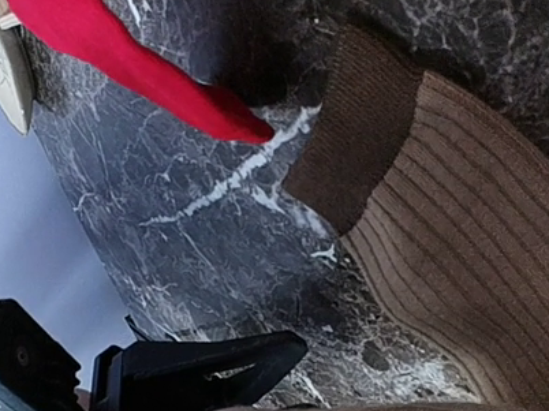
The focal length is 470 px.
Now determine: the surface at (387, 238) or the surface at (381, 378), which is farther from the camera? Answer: surface at (381, 378)
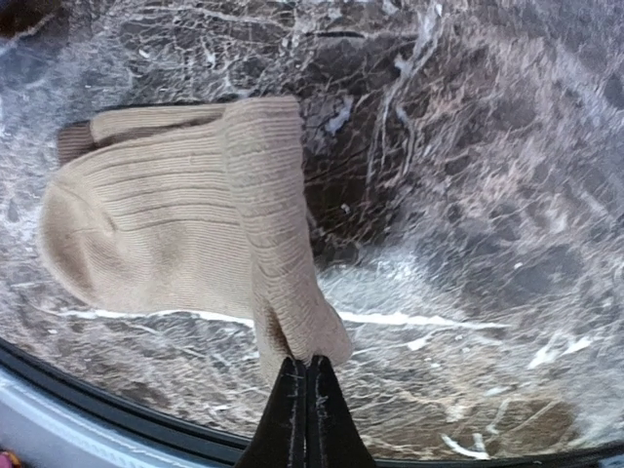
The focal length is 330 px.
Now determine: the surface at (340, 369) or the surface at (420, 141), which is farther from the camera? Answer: surface at (340, 369)
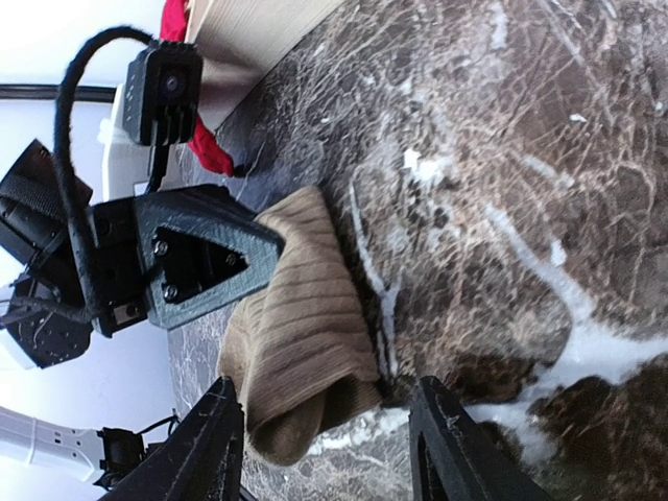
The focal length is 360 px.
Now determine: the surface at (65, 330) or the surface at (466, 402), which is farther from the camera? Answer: surface at (65, 330)
